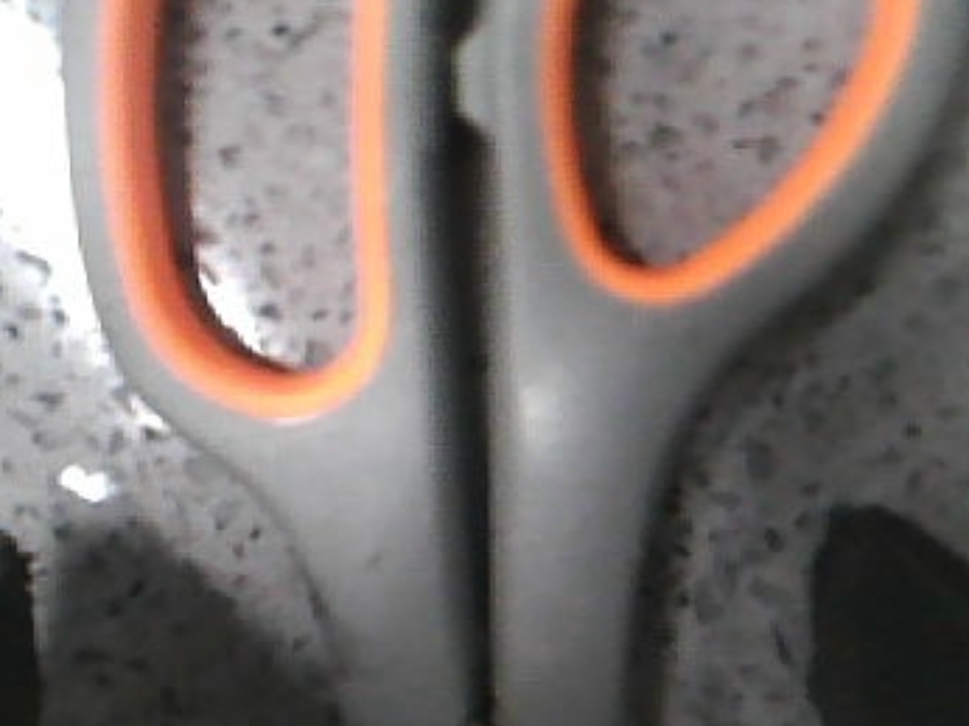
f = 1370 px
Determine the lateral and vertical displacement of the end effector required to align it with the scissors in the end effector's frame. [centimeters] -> right: 0.2 centimetres, then up: 0.8 centimetres
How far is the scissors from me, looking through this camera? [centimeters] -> approximately 12.0 centimetres
